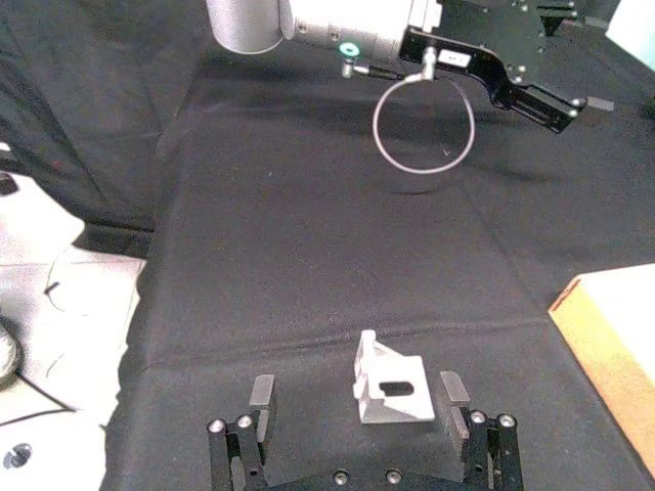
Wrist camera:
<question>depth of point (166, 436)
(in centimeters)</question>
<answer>20.7 cm</answer>
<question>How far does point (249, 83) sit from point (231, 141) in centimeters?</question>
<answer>10.5 cm</answer>
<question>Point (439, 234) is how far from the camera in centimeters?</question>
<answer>31.0 cm</answer>
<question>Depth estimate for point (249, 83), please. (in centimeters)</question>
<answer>43.7 cm</answer>
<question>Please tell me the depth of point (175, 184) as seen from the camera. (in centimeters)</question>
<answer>33.5 cm</answer>
